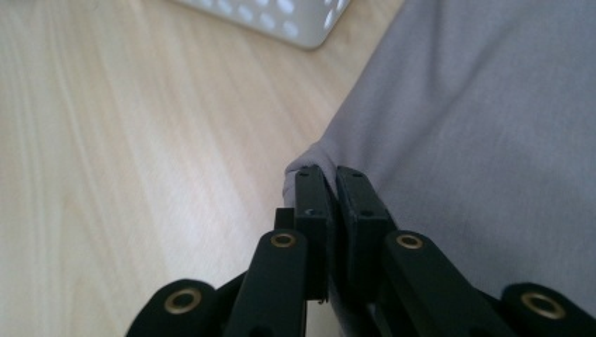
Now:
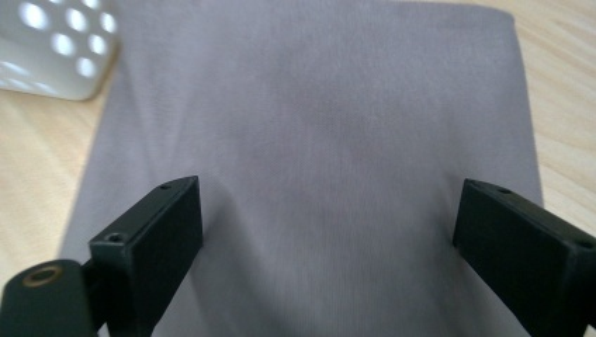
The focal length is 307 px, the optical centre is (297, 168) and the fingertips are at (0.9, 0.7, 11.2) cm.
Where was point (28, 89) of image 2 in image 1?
[271, 28]
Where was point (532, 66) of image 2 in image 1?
out of view
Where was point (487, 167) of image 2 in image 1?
out of view
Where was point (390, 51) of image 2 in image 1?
out of view
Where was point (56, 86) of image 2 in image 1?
[303, 27]
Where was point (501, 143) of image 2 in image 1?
out of view
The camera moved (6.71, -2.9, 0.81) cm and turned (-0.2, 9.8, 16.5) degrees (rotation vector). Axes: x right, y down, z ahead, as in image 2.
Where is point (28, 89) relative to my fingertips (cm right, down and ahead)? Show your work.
Same point in image 1: (271, 28)
Lens distortion: small
Without the rotation = (271, 28) rotated by (0.2, -9.8, -16.5) degrees = (176, 42)
Disparity in x = 176 - 28 = 148 px
Pixels from centre = 176 - 297 = -121 px
Depth = (focal length * move right - pixels from centre * move ahead) / disparity = (307 * 6.71 - (-121) * 0.81) / 148 = (2059.97 - (-98.01)) / 148 = 2157.98 / 148 = 14.6 cm
Right of the camera = (x - centre x) * depth / focal length = (28 - 297) * 14.6 / 307 = -12.8 cm
Down from the camera = (y - centre y) * depth / focal length = (89 - 168) * 14.6 / 307 = -3.8 cm
Offset = (right, down, depth) - fingertips = (-12.8, -3.8, 14.6) - (0.9, 0.7, 11.2) = (-13.7, -4.5, 3.4) cm
Would the fingertips close on that exact spot? no
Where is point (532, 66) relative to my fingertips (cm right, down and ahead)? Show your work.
Same point in image 1: out of view, so can't triangulate
Estimated depth: about 15.7 cm
Right of the camera = (x - centre x) * depth / focal length = (532 - 297) * 15.7 / 307 = 12.0 cm
Down from the camera = (y - centre y) * depth / focal length = (66 - 168) * 15.7 / 307 = -5.2 cm
Offset = (right, down, depth) - fingertips = (12.0, -5.2, 15.7) - (0.9, 0.7, 11.2) = (11.1, -5.9, 4.5) cm
Would the fingertips close on that exact spot? no
